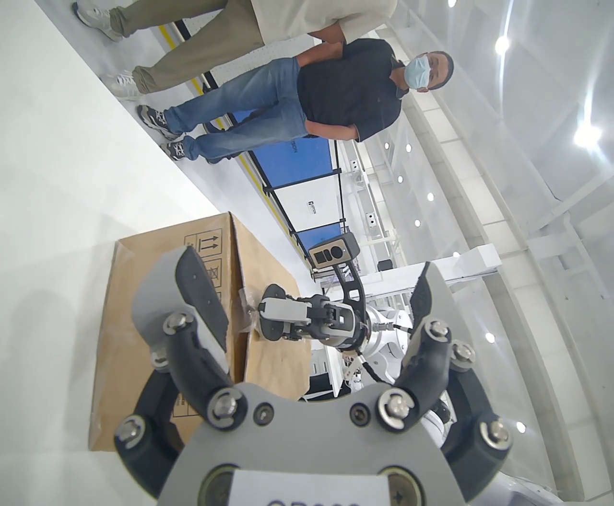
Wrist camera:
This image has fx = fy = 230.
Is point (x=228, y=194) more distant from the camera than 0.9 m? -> Yep.
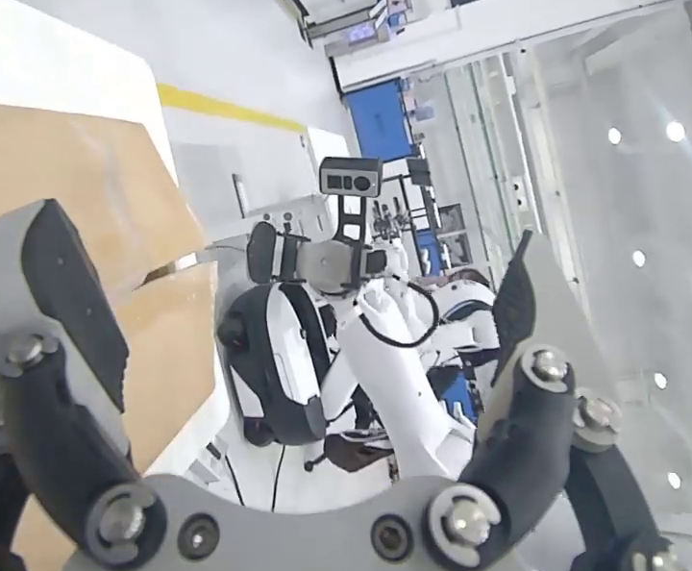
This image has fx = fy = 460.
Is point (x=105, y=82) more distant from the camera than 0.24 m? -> Yep.
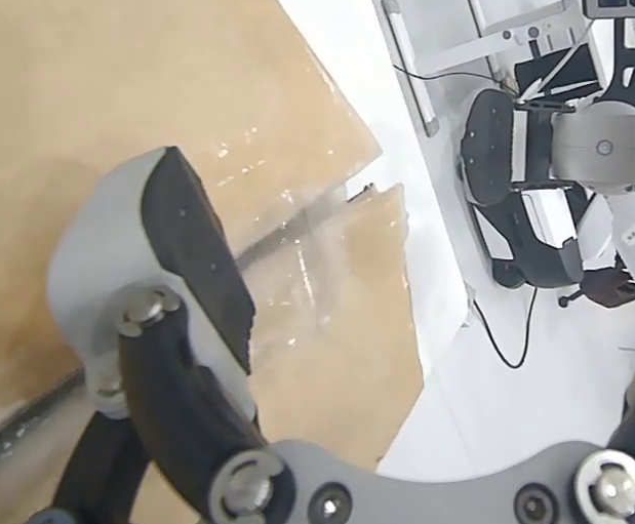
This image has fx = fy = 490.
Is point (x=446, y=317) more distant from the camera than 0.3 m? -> Yep.
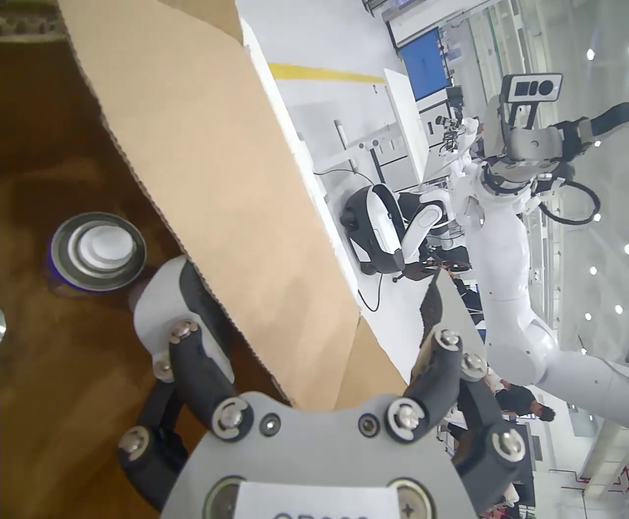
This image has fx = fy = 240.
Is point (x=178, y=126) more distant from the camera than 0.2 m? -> Nope.
